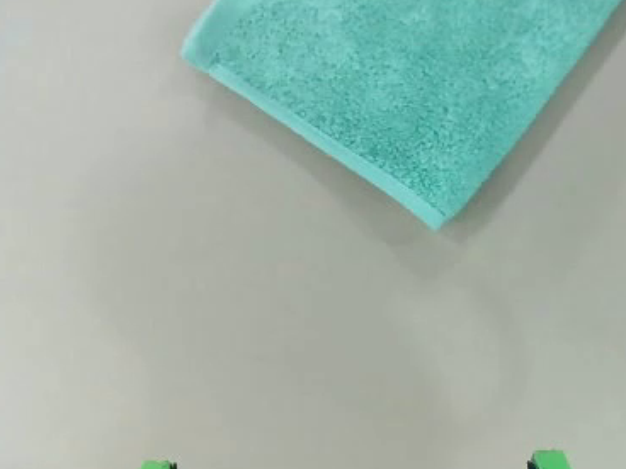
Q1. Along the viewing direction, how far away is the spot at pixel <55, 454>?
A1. 331 millimeters

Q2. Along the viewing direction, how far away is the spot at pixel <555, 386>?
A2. 279 millimeters

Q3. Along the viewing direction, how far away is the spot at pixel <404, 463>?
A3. 292 millimeters

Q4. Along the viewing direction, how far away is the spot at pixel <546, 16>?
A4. 282 millimeters

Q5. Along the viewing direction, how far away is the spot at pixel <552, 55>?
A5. 281 millimeters

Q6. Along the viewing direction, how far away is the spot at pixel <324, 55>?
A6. 304 millimeters

